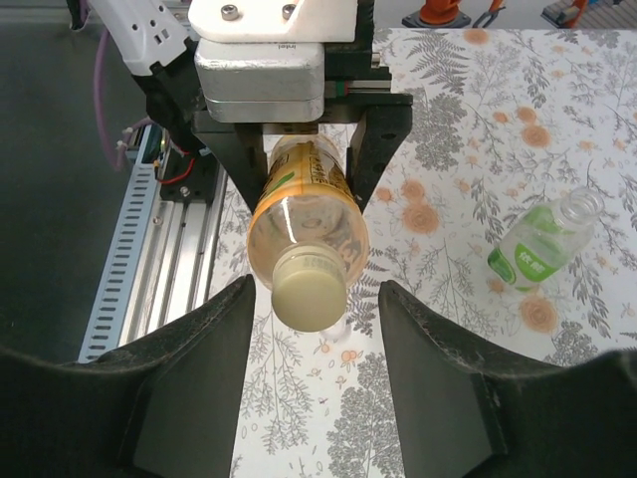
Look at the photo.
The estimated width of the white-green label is 3.7 centimeters.
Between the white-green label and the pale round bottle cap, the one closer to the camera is the pale round bottle cap.
